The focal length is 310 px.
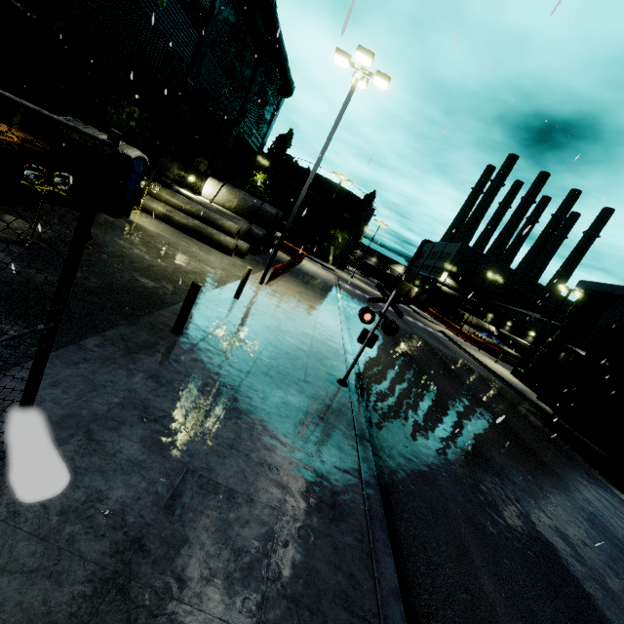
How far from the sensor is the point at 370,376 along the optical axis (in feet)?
36.0

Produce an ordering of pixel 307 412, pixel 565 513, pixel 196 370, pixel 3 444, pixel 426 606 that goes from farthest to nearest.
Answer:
1. pixel 565 513
2. pixel 307 412
3. pixel 196 370
4. pixel 426 606
5. pixel 3 444

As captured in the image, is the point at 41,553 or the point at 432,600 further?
the point at 432,600

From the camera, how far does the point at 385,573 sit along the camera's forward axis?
146 inches

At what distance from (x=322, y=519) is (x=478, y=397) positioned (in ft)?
49.1

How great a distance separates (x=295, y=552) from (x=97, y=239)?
1067 cm

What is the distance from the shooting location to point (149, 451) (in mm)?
3711

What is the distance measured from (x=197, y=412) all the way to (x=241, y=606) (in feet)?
8.19

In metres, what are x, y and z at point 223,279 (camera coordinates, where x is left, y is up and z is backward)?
(3.66, 1.36, -12.95)

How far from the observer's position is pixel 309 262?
38.6 metres

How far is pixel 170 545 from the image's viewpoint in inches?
115

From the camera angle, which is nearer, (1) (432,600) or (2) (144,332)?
(1) (432,600)

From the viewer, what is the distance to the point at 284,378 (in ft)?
23.2

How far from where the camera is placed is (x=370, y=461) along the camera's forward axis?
18.6 ft

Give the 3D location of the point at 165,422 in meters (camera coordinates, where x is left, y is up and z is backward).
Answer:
(1.99, -1.50, -4.23)

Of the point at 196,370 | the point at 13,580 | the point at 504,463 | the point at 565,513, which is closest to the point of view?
the point at 13,580

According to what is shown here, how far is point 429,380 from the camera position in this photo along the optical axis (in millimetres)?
14477

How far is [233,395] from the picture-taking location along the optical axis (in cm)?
556

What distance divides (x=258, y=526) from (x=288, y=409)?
8.38 feet

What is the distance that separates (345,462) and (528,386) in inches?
1230

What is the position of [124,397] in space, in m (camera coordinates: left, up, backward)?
(2.58, -1.17, -4.30)

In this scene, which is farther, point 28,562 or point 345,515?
point 345,515

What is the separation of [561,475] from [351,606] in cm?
1192
